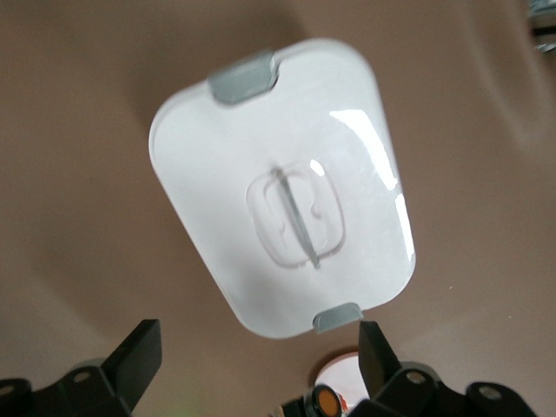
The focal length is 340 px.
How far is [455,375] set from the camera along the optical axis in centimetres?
72.9

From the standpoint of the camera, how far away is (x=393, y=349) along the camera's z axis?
68.0cm

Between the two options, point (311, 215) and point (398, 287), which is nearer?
point (311, 215)

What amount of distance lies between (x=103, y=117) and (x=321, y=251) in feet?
1.128

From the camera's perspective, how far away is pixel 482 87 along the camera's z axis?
0.488 meters

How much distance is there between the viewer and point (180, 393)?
67.0 cm

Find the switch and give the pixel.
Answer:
(326,401)

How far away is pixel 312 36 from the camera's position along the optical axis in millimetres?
443

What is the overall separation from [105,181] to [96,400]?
46.3cm

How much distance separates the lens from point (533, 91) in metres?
0.497

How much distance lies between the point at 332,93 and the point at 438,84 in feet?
0.804

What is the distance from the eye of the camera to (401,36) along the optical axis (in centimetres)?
45.2

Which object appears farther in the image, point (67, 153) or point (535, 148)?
point (535, 148)

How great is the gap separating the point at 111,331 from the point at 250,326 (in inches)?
12.56

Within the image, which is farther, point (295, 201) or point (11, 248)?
point (11, 248)

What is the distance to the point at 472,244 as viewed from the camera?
1.956ft

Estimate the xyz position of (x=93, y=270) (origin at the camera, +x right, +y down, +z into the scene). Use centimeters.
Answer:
(-30.7, 9.6, 54.8)

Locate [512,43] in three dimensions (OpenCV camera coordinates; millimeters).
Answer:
(324, -236, 467)
